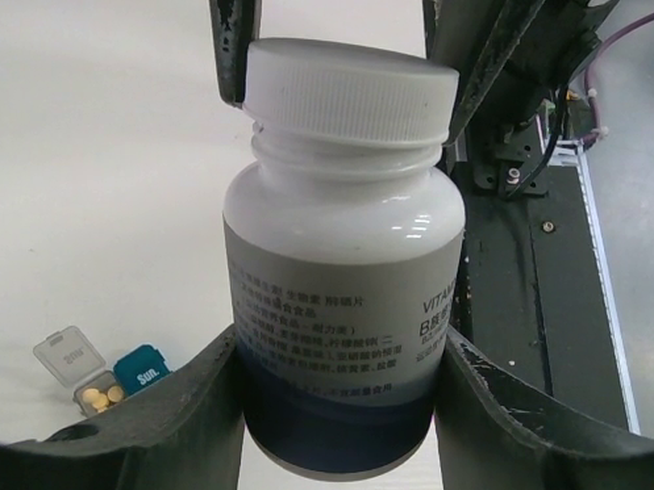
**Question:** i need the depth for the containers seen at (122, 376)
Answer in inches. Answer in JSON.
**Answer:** {"estimate_in": 13}

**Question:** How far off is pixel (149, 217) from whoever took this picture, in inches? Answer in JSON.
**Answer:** {"estimate_in": 16}

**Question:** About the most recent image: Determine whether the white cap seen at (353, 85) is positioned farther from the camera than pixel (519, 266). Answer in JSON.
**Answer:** {"estimate": false}

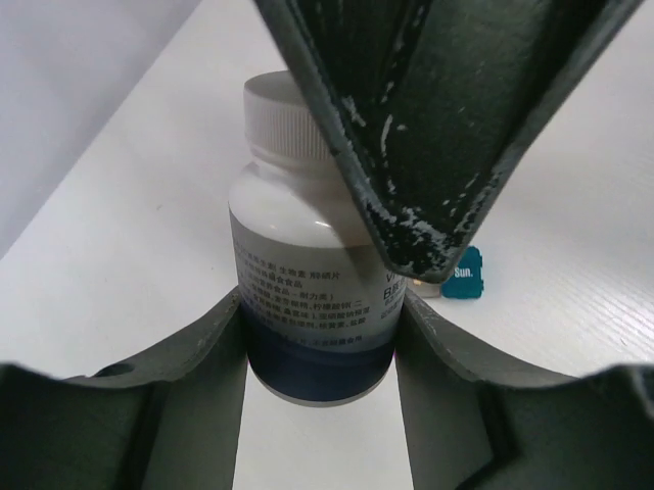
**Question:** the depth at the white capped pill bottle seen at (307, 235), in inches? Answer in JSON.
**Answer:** {"estimate_in": 3}

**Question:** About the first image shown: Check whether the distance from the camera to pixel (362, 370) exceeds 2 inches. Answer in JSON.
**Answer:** {"estimate": true}

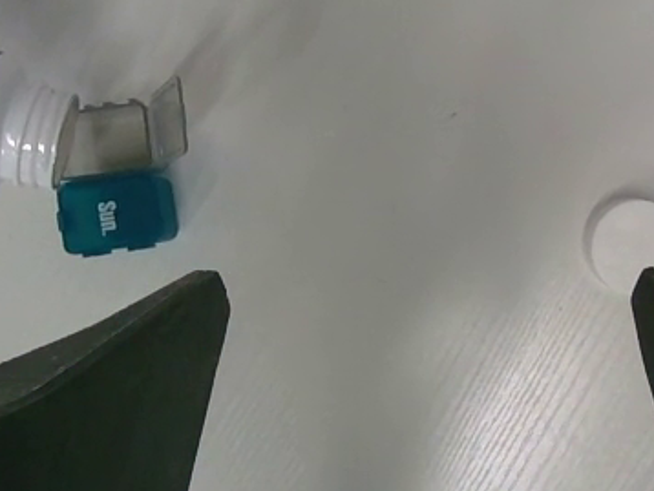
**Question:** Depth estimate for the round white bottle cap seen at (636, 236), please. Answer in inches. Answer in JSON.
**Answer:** {"estimate_in": 11}

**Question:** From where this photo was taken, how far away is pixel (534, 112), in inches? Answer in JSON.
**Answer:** {"estimate_in": 11}

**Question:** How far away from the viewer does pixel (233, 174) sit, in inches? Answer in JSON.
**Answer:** {"estimate_in": 12}

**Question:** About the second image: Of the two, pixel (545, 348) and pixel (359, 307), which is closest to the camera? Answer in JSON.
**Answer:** {"estimate": "pixel (359, 307)"}

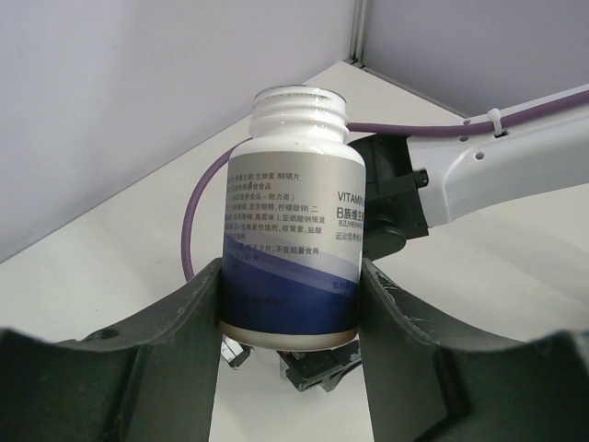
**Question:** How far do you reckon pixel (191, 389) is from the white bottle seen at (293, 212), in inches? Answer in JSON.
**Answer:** {"estimate_in": 2}

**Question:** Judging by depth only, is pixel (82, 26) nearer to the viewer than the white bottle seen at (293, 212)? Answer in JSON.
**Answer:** {"estimate": false}

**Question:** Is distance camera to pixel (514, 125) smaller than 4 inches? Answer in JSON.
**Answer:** {"estimate": false}

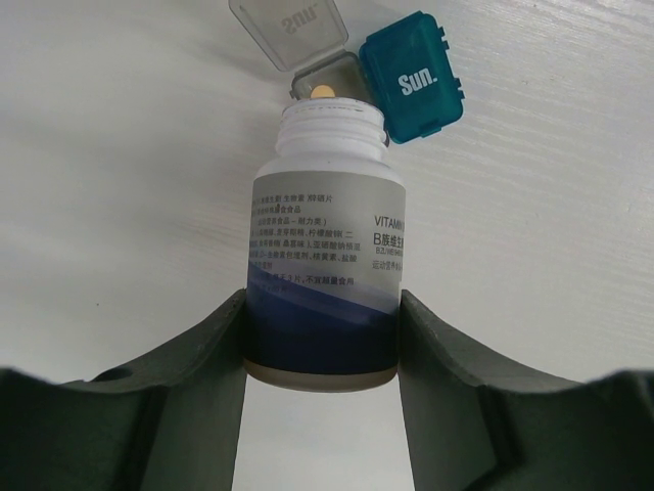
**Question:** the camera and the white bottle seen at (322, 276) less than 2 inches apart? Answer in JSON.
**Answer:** {"estimate": false}

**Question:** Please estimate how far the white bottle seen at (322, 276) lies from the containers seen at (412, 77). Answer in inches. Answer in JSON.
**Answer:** {"estimate_in": 3}

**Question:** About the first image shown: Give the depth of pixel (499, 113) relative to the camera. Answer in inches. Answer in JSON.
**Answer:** {"estimate_in": 18}

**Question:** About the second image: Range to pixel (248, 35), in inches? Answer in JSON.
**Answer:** {"estimate_in": 19}

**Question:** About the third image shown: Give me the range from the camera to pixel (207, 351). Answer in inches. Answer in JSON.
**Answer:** {"estimate_in": 6}

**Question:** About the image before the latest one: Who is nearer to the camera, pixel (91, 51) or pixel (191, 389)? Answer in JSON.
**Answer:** {"estimate": "pixel (191, 389)"}

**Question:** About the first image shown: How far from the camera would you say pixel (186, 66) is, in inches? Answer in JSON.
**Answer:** {"estimate_in": 19}

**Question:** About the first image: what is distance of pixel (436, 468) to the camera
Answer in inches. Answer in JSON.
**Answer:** {"estimate_in": 14}

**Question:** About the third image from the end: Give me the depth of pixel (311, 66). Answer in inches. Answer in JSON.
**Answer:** {"estimate_in": 12}

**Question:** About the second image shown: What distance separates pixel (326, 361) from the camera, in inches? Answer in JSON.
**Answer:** {"estimate_in": 4}

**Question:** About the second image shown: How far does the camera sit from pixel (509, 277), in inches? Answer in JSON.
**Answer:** {"estimate_in": 12}

